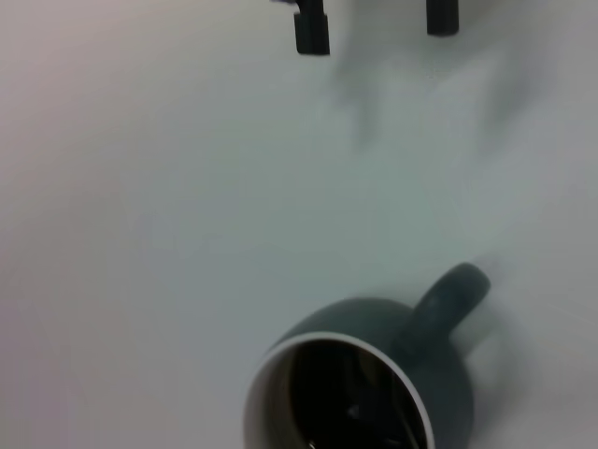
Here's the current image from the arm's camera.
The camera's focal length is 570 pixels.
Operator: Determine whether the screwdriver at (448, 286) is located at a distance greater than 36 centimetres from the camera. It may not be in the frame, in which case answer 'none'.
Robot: none
Operator: Based on this photo, what's the distance between the spot at (537, 317) and the spot at (266, 153)? Roughly is fine. Say it as you would aloud.
Robot: Thirteen centimetres
Operator: Where in the image can you see the cup? It may not be in the frame, in which case answer 'none'.
Robot: (361, 383)
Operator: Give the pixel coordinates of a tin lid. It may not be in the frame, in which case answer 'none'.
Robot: none
